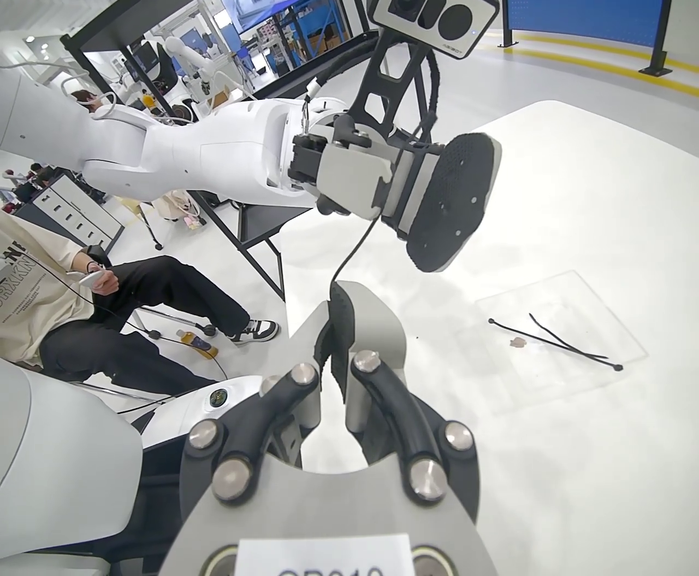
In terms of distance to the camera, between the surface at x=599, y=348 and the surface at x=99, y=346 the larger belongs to the surface at x=99, y=346.
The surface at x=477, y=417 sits 0.23 m from the camera.
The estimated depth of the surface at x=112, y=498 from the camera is 0.32 m.
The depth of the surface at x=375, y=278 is 0.37 m.
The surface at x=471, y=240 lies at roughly 0.34 m from the camera.
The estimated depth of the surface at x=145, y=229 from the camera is 2.77 m.
